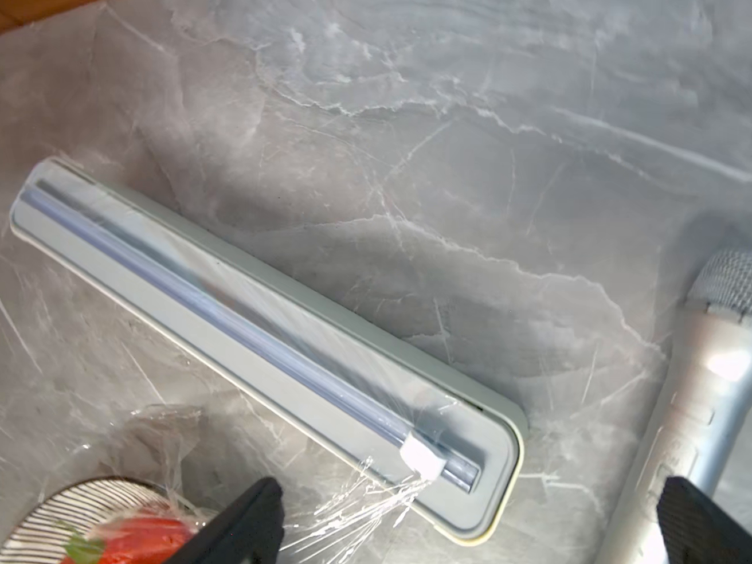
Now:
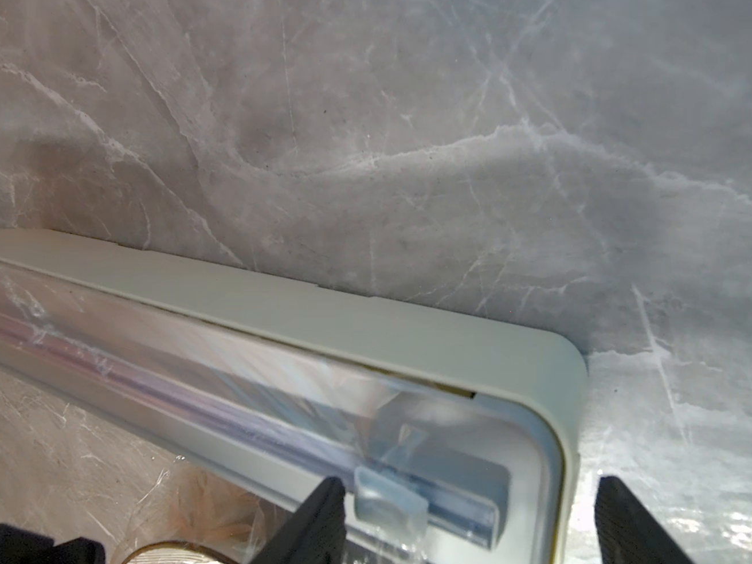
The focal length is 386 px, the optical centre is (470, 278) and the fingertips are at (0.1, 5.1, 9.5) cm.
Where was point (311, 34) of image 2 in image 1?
[279, 157]
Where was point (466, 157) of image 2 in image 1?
[356, 229]
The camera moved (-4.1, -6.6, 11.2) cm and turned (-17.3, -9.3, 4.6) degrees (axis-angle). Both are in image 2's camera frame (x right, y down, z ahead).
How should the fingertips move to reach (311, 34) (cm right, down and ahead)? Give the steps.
Same point in image 1: (279, 157)
Lens distortion: small
Corrected for the turn = (279, 157) rotated by (17.3, 9.3, -4.6) degrees = (317, 41)
Disparity in y = 41 − 34 = 7 px, too small to triangulate
Estimated depth ≈ 16.8 cm
Right of the camera ≈ -6.9 cm
Down from the camera ≈ -9.9 cm
From the fingertips = (right, down, depth) − fingertips = (-6.9, -9.9, 16.8) − (0.1, 5.1, 9.5) = (-7.0, -15.0, 7.3) cm
Is that point where the fingertips would close? no
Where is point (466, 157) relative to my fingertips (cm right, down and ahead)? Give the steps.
Same point in image 1: (356, 229)
Lens distortion: small
Corrected for the turn = (356, 229) rotated by (17.3, 9.3, -4.6) degrees = (407, 114)
Disparity in x = 407 − 466 = -59 px
Pixels from centre = 407 − 470 = -63 px
Depth = (focal length × move right − pixels from centre × move ahead) ÷ disparity = (386 × (-4.1) − (-63) × 11.2) ÷ (-59) = (-1582.6 − (-705.6)) ÷ (-59) = -877 ÷ (-59) = 14.9 cm
Right of the camera ≈ -0.1 cm
Down from the camera ≈ -4.3 cm
From the fingertips = (right, down, depth) − fingertips = (-0.1, -4.3, 14.9) − (0.1, 5.1, 9.5) = (-0.2, -9.4, 5.4) cm
Is that point where the fingertips would close? no
